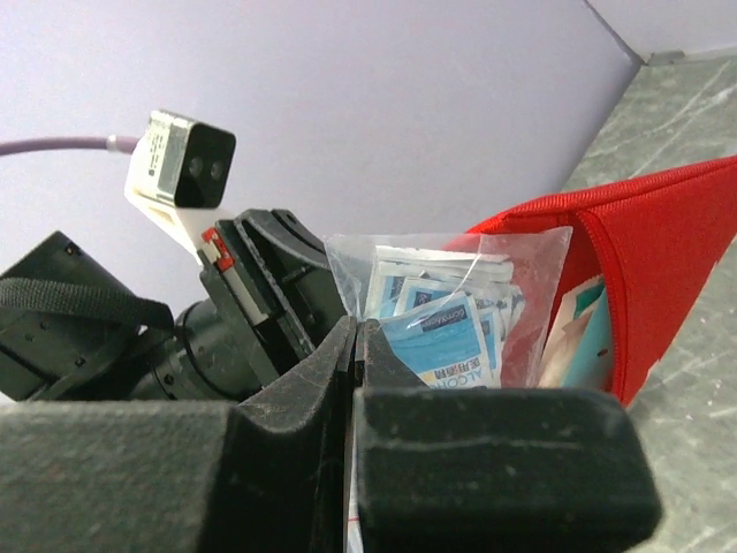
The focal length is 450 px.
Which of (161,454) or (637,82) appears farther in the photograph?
(637,82)

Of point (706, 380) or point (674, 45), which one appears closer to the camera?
point (706, 380)

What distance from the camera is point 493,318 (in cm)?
16.5

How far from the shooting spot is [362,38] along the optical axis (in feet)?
1.662

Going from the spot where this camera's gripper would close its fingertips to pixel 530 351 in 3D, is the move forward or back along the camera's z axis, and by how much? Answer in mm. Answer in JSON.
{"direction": "forward", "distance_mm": 23}

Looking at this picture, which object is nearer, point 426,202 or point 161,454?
point 161,454

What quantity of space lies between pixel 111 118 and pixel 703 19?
0.655 metres

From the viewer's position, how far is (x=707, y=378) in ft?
1.268

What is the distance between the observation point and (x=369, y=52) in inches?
20.24

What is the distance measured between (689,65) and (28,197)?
75.4 centimetres

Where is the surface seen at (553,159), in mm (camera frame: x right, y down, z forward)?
(246, -159, 629)

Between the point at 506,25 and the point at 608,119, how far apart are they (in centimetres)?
19.0

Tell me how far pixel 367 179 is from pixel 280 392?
50.0 cm

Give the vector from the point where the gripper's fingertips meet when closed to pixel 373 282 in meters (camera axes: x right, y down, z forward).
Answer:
(0.002, -0.014, 0.006)

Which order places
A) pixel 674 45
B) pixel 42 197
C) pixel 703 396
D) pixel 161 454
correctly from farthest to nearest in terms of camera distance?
pixel 674 45, pixel 42 197, pixel 703 396, pixel 161 454

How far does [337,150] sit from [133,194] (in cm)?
34.9

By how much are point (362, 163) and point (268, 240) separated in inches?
14.18

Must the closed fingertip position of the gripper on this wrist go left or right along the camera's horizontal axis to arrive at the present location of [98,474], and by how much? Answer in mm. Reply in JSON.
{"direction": "left", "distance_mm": 16}

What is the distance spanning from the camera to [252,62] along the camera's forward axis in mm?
482

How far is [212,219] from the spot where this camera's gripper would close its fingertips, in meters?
0.116

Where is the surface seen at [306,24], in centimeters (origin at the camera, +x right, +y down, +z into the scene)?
(-7.6, -26.8, 48.6)

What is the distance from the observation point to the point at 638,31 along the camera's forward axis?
578 mm

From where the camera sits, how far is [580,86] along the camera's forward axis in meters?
0.608

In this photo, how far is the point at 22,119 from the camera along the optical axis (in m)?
0.439

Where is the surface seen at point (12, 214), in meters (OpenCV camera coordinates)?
(-0.371, -0.059, 0.455)

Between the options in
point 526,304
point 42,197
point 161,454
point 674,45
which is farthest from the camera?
point 674,45

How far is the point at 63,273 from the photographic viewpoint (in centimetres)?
21.2
